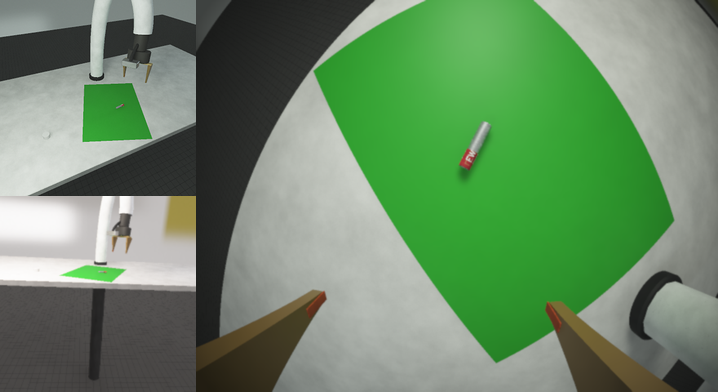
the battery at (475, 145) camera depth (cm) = 18.8
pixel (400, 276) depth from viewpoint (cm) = 20.0
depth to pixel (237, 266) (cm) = 20.7
